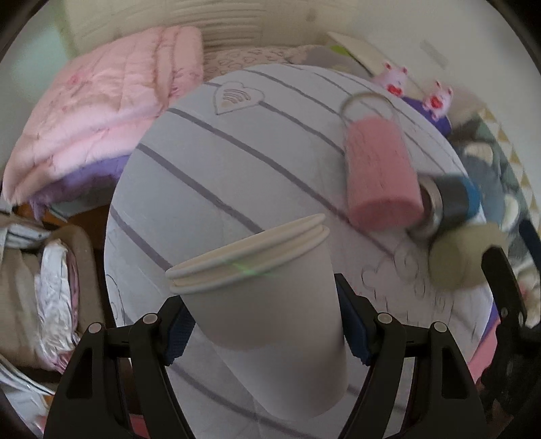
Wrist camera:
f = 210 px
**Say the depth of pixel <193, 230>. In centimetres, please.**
15.8 cm

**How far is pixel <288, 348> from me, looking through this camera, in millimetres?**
68 mm

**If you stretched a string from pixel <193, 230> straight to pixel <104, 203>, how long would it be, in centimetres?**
97.6 cm

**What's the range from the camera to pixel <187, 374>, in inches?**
4.6 in

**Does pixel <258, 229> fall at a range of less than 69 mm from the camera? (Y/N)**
N

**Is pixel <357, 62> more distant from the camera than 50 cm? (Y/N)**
Y

